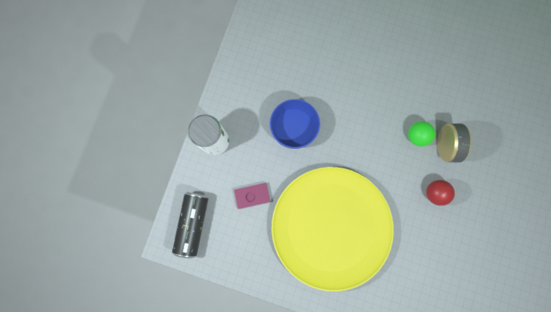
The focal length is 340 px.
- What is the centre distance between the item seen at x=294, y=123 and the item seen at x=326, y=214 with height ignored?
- Roughly 0.240m.
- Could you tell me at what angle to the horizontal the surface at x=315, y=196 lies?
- Roughly 0 degrees.
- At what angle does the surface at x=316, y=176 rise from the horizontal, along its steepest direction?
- Roughly 27 degrees.
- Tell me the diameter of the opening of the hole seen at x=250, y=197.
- Roughly 0.022m.
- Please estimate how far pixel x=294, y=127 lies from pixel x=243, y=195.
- Roughly 0.194m.
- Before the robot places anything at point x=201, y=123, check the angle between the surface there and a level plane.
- Roughly 0 degrees.
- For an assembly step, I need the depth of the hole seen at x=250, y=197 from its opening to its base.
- Roughly 0.005m.
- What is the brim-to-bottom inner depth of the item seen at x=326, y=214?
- Roughly 0.019m.
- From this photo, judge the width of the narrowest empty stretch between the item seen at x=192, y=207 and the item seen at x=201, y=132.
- Roughly 0.092m.
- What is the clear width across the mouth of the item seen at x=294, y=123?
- Roughly 0.105m.
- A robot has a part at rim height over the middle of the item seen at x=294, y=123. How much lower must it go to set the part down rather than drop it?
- Roughly 0.040m.
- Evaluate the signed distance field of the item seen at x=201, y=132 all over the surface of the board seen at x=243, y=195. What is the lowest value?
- Roughly 0.088m.
